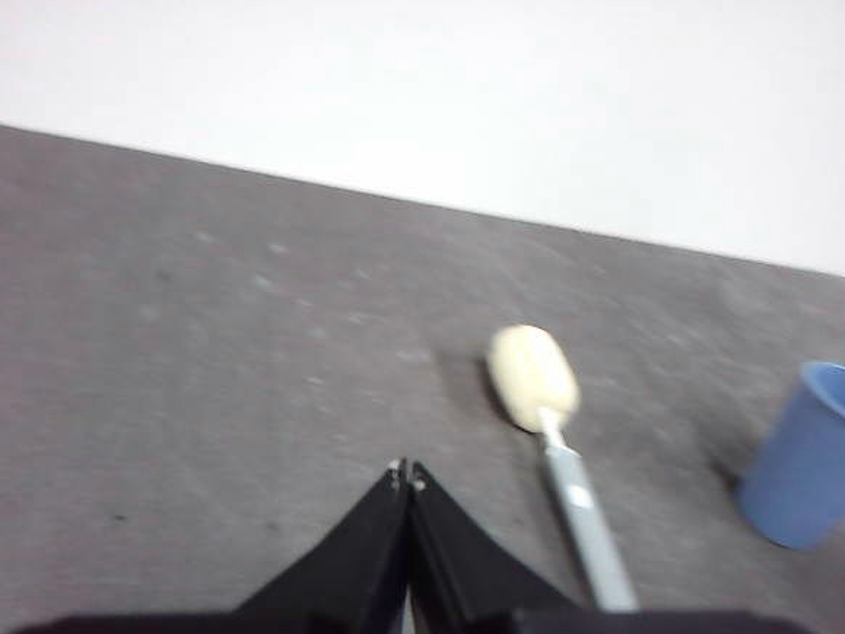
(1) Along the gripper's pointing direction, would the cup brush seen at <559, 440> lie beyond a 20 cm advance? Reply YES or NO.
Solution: YES.
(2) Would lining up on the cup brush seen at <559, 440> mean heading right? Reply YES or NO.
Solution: YES.
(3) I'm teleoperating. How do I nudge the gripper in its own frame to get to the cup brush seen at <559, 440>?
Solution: 10.1 cm to the right, then 13.8 cm down, then 28.7 cm forward.
